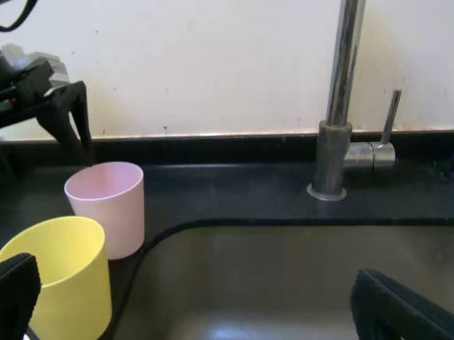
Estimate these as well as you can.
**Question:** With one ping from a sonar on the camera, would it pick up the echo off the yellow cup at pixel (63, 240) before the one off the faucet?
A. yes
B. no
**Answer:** A

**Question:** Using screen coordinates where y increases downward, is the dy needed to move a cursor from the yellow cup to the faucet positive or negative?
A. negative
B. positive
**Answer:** A

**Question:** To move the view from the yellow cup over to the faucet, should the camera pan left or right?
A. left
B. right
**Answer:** B

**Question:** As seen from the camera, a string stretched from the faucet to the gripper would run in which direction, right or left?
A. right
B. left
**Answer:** B

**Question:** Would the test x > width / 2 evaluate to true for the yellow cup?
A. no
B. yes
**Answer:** A

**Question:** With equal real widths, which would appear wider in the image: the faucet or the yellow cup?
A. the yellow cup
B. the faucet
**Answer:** A

